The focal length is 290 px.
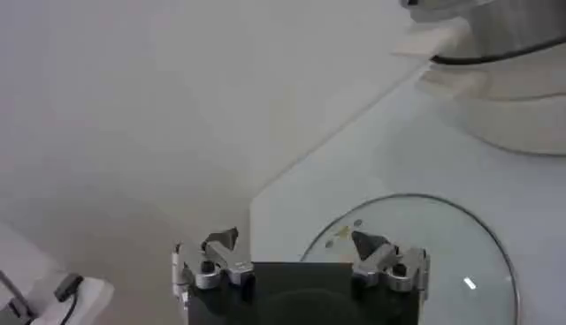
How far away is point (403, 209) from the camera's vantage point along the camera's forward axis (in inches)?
16.06

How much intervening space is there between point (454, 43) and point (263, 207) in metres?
0.519

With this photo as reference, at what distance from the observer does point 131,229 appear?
799 mm

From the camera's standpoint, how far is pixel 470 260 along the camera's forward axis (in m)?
0.303

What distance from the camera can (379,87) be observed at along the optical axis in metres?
0.682

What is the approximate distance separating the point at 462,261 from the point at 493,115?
16.9 centimetres

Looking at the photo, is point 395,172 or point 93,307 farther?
point 395,172

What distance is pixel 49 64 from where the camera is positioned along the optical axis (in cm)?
59.6

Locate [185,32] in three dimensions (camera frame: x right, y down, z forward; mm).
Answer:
(-195, -266, 591)

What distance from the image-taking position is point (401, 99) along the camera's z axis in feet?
2.049

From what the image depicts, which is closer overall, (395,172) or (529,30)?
(529,30)

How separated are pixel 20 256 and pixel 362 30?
1058 mm

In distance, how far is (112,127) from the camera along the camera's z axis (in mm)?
667

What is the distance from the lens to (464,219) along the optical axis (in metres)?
0.339

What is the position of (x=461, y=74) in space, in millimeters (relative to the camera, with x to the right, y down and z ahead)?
(192, -94, 309)

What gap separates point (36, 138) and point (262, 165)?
521 millimetres

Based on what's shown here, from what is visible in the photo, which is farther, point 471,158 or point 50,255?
point 50,255
